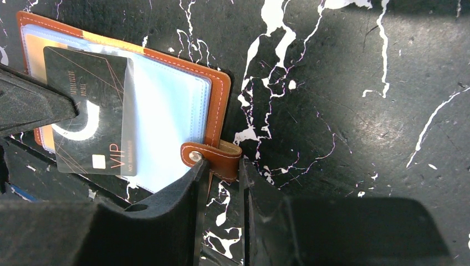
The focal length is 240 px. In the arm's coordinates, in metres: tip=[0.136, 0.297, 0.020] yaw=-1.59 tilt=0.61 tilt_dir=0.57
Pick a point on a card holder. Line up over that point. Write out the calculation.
Card holder: at (183, 75)
Where the gripper would land: (222, 163)
Gap right in the image: about -0.022 m
Gap up in the image: about 0.054 m
Image right, in the arm's axes = (cos(yaw), sin(yaw)) = (cos(-1.59), sin(-1.59)) = (-0.019, -1.000)
Image up, in the arm's axes = (-sin(yaw), cos(yaw)) = (1.000, -0.019)
Move = gap right * image right + gap up * image up = -0.022 * (-0.019, -1.000) + 0.054 * (1.000, -0.019) = (0.054, 0.021) m
New position = tip + move = (0.136, 0.297) + (0.054, 0.021) = (0.190, 0.318) m
Distance to move = sqrt(0.054^2 + 0.021^2) = 0.058 m
Lined up to begin with (within 0.02 m)? 0.058 >= 0.02, so no
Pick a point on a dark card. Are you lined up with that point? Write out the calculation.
Dark card: at (85, 74)
Where the gripper would land: (222, 163)
Gap right in the image: about -0.087 m
Gap up in the image: about 0.052 m
Image right, in the arm's axes = (cos(yaw), sin(yaw)) = (cos(-1.59), sin(-1.59)) = (-0.019, -1.000)
Image up, in the arm's axes = (-sin(yaw), cos(yaw)) = (1.000, -0.019)
Move = gap right * image right + gap up * image up = -0.087 * (-0.019, -1.000) + 0.052 * (1.000, -0.019) = (0.054, 0.086) m
New position = tip + move = (0.136, 0.297) + (0.054, 0.086) = (0.190, 0.383) m
Distance to move = sqrt(0.054^2 + 0.086^2) = 0.102 m
Lined up (within 0.02 m)? 0.102 >= 0.02, so no
